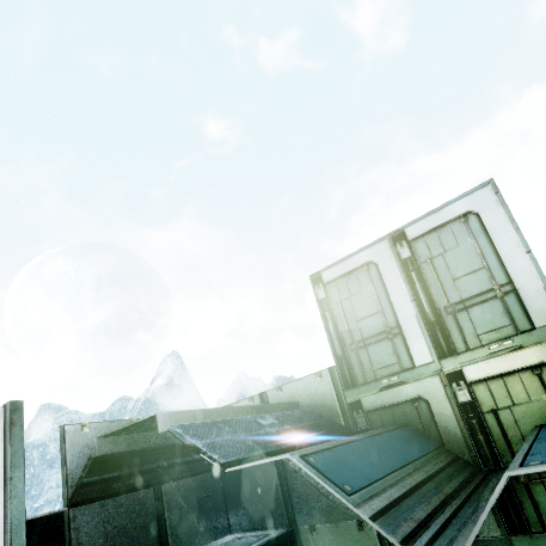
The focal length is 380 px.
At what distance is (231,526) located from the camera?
7.80 metres

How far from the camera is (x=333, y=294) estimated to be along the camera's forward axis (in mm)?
7653

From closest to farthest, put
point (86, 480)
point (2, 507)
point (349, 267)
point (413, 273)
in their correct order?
1. point (2, 507)
2. point (86, 480)
3. point (413, 273)
4. point (349, 267)

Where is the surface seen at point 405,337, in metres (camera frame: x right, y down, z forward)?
(2.30, 1.15, 6.58)

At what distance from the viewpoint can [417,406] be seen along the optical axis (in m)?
6.21

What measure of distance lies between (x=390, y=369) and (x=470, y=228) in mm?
2683

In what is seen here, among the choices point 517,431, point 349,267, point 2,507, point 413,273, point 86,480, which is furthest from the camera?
point 349,267

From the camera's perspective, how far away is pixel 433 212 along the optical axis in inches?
269

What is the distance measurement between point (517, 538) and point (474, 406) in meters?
1.81

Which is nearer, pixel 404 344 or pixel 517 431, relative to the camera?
pixel 517 431

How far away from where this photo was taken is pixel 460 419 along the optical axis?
227 inches

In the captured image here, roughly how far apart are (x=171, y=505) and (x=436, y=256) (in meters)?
6.84

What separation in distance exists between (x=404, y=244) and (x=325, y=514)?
5.18 m

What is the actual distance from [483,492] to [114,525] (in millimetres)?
5798

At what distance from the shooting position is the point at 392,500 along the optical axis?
348 cm

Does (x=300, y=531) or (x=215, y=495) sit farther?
(x=215, y=495)

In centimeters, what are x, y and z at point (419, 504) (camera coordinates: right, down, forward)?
(147, 233, 360)

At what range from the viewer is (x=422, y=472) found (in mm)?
4432

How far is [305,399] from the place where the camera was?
24.4ft

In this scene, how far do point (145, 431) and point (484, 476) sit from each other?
5.20m

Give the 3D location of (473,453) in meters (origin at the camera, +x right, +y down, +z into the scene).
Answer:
(3.04, 2.75, 5.55)

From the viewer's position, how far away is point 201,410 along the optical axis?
5479 mm

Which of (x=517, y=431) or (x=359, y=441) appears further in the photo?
(x=517, y=431)
